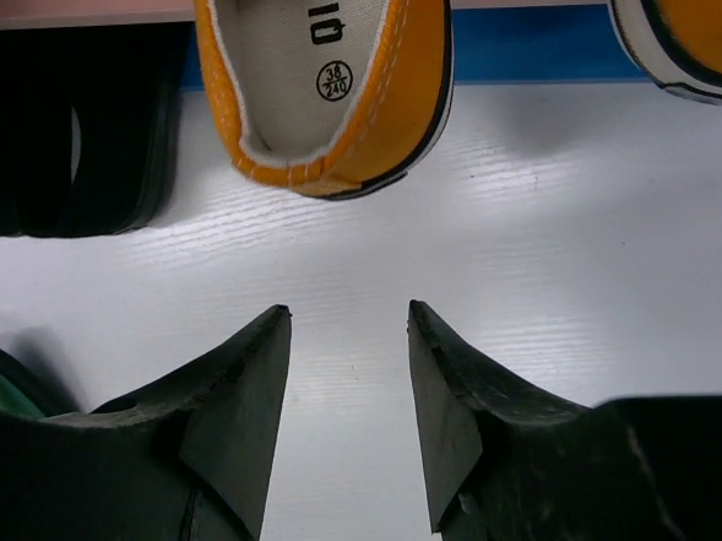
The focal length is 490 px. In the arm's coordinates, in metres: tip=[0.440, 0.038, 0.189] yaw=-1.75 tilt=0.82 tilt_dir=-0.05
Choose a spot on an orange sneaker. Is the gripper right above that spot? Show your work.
Orange sneaker: pixel (334, 69)
Where the gripper would land: (394, 264)
Offset right in the picture ≈ 0.000 m
Offset up in the picture ≈ 0.068 m
Picture right, in the arm's axes = (cos(yaw), sin(yaw)) = (cos(-1.75), sin(-1.75)) = (-0.178, -0.984)
Picture up, in the arm's axes = (-sin(yaw), cos(yaw)) = (0.984, -0.178)
Move = offset right × picture right + offset up × picture up = 0.000 × (-0.178, -0.984) + 0.068 × (0.984, -0.178) = (0.067, -0.012) m
New position = tip + move = (0.440, 0.038) + (0.067, -0.012) = (0.507, 0.026) m
Length of the move = √(0.067² + (-0.012)²) = 0.068 m
Lined up (within 0.02 m)? 0.068 ≥ 0.02, so no
